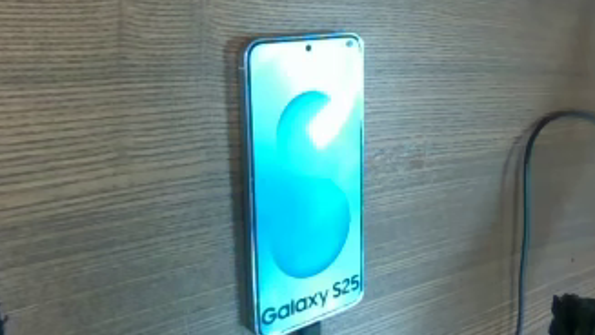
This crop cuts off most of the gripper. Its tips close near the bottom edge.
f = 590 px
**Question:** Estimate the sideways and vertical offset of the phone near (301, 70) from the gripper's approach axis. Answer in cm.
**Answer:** 0.6 centimetres right, 3.1 centimetres down

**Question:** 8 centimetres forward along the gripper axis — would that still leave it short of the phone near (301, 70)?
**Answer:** yes

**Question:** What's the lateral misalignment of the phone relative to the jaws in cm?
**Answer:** 0.6 centimetres right

